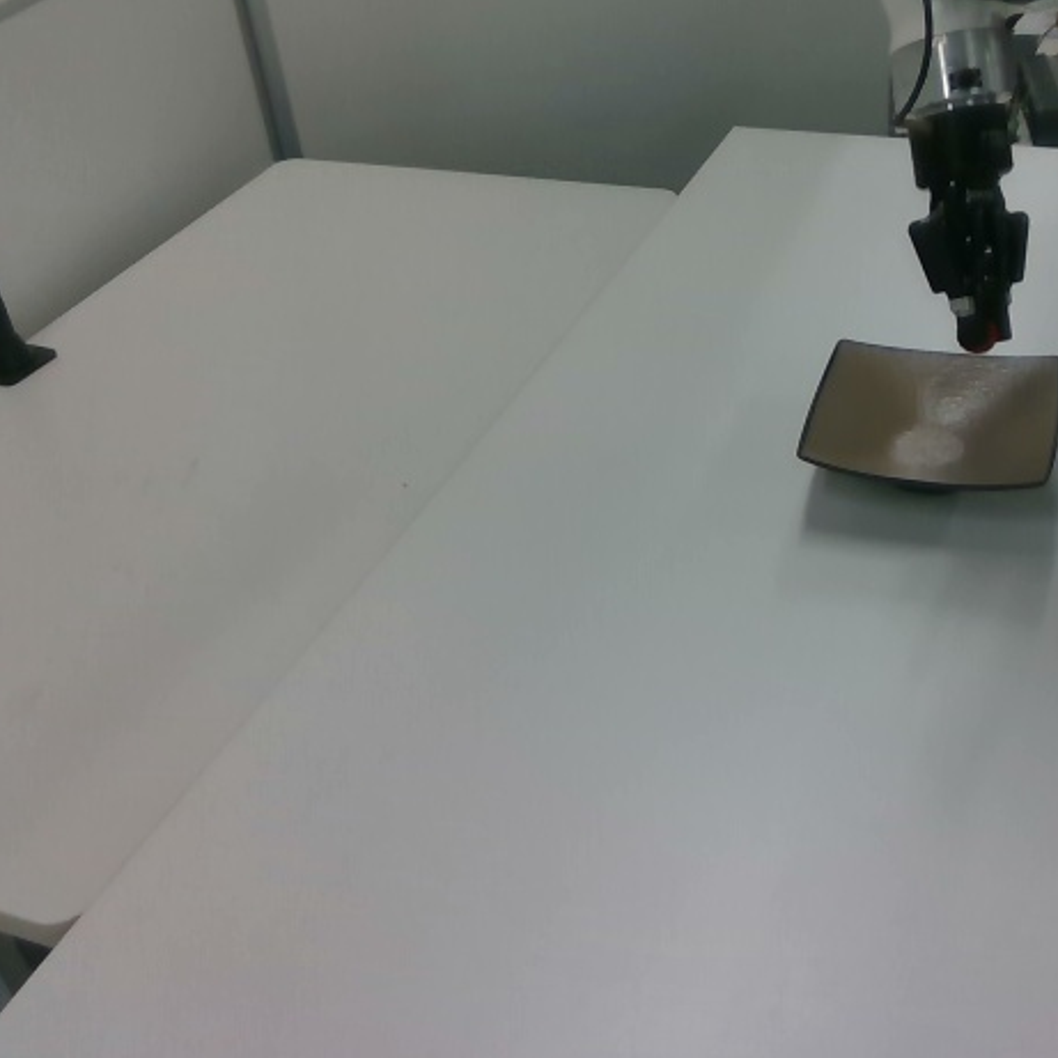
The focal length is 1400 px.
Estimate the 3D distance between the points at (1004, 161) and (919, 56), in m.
0.10
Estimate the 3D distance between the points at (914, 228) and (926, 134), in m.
0.08
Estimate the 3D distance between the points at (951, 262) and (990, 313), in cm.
8.3
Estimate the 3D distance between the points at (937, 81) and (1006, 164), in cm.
8.2
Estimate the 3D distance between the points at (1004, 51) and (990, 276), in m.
0.17
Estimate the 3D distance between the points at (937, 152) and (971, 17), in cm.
10.0
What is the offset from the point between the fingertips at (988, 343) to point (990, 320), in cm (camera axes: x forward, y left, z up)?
1.3, -0.5, 2.0
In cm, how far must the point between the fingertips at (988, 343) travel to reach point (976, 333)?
2.7
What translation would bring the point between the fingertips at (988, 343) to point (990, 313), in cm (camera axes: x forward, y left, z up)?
1.2, -0.5, 2.5
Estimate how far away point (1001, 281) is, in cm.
110.1
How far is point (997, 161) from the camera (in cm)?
105.6
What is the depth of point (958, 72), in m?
1.04
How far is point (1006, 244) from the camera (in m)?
1.09
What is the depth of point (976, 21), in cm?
103.9
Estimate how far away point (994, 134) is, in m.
1.06
